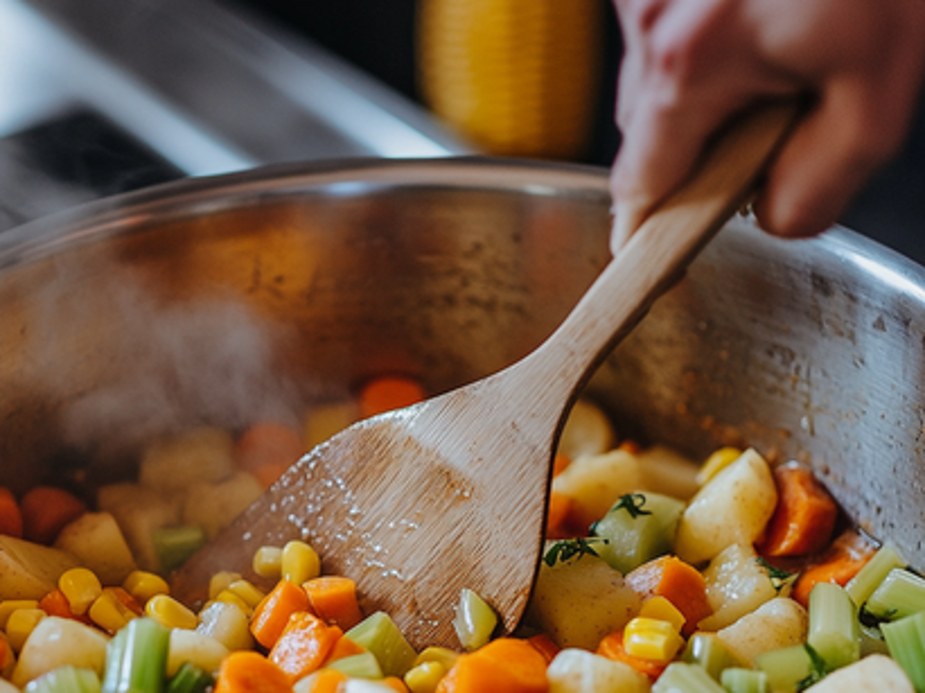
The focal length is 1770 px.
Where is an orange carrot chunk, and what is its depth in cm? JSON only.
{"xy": [799, 515], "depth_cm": 50.7}
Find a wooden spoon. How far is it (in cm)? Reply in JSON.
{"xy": [481, 439], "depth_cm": 47.6}
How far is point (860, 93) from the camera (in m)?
0.408
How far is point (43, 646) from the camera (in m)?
0.454
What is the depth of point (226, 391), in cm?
55.5
